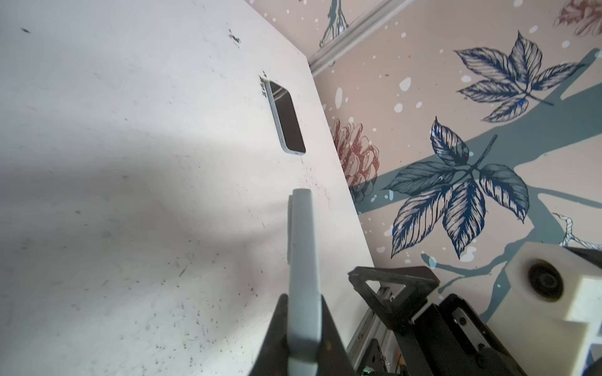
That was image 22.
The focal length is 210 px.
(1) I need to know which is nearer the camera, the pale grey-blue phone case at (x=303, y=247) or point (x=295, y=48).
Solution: the pale grey-blue phone case at (x=303, y=247)
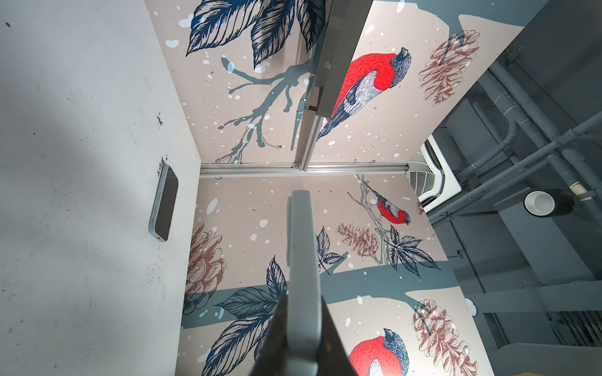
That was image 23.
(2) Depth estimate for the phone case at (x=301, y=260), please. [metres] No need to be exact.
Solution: 0.08 m
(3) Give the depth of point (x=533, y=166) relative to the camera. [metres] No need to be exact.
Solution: 1.61 m
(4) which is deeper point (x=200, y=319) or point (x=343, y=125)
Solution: point (x=343, y=125)
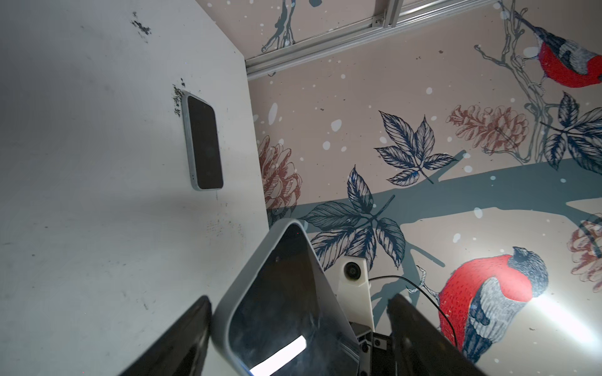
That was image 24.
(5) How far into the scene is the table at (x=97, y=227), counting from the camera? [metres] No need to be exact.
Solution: 0.21 m
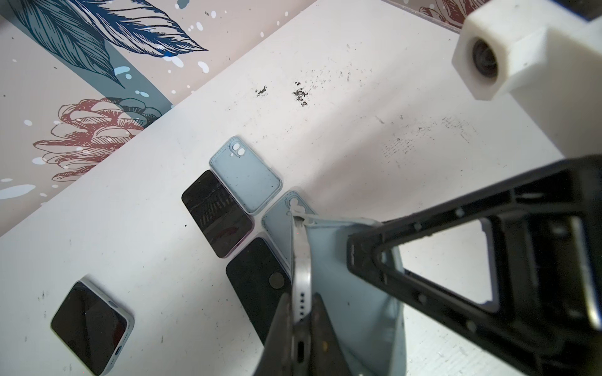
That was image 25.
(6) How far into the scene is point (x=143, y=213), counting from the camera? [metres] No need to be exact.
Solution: 0.40 m
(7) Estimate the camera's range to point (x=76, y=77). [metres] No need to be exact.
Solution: 0.40 m
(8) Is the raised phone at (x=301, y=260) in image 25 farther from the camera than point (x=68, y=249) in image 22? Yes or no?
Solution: no
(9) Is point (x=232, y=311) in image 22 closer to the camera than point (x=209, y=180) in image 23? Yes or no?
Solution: yes
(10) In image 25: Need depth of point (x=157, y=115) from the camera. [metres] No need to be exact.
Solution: 0.52 m
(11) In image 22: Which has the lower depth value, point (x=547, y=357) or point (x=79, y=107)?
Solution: point (x=79, y=107)
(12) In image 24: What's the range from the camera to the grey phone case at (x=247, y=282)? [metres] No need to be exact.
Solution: 0.09 m
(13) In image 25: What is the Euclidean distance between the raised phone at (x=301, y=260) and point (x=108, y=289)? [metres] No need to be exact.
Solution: 0.44 m
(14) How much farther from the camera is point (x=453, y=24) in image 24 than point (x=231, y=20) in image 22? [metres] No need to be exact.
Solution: 0.14 m
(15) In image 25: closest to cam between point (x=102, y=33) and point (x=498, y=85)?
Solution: point (x=498, y=85)
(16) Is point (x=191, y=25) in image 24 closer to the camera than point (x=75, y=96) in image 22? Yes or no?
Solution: no
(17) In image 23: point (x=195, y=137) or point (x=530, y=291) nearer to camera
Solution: point (x=195, y=137)
